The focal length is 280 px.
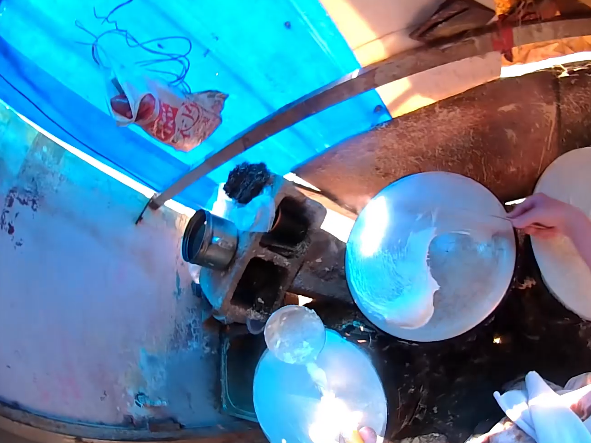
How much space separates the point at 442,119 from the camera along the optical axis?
625 millimetres

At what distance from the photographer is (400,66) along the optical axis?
0.47 meters

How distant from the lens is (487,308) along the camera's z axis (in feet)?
1.35

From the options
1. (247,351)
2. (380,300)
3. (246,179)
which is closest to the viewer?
(380,300)

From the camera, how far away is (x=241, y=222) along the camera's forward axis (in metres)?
0.69

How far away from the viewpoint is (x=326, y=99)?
0.59 meters

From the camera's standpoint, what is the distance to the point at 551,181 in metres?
0.38

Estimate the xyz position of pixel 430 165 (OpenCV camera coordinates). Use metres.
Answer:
(0.427, -0.185, 0.813)

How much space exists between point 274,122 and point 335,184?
1.221ft

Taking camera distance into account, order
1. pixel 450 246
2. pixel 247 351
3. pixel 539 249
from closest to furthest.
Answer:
1. pixel 539 249
2. pixel 450 246
3. pixel 247 351

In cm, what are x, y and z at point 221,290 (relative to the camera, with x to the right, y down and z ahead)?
(-19.8, 17.5, 69.5)

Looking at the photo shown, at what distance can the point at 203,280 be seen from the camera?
779mm

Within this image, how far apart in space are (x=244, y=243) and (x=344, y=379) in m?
0.39

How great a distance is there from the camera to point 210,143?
30.73 inches

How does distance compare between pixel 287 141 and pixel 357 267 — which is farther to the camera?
pixel 287 141

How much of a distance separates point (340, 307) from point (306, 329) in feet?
1.94

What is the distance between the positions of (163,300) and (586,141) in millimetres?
1646

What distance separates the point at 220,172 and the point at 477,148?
827 millimetres

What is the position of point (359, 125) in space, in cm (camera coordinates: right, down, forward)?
(16.6, -26.4, 72.0)

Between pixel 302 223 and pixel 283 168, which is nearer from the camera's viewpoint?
pixel 302 223

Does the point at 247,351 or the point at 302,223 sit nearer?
the point at 302,223

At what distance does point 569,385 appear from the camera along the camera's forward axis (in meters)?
0.20

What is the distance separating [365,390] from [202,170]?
78.3 cm
